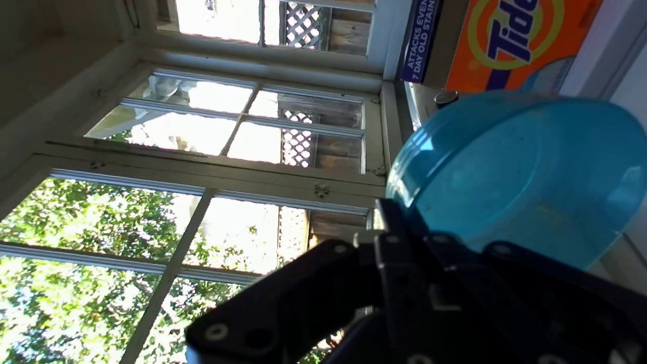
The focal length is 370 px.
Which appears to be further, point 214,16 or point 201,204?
point 214,16

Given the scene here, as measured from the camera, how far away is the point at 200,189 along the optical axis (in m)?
0.919

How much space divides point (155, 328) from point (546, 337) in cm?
72.1

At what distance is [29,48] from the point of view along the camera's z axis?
1.226 meters

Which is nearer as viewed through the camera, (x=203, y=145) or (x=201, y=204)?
(x=201, y=204)

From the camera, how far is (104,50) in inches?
50.53

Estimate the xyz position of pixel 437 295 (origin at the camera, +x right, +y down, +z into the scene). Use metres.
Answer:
(0.033, 0.034, 0.111)

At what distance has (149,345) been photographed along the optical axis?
64.1cm

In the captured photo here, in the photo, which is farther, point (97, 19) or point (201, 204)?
point (97, 19)

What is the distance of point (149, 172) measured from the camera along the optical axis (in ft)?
3.066

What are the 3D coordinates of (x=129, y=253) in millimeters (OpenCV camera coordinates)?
(-419, 148, 788)

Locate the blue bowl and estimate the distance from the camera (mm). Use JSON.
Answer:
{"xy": [530, 172], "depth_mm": 199}

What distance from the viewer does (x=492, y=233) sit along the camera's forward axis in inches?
8.46

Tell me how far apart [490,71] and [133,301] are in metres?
0.755

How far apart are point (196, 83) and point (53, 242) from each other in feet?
2.492

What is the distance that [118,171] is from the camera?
928 mm

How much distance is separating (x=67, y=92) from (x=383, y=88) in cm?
101.9

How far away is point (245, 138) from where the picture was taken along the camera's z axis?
114.3cm
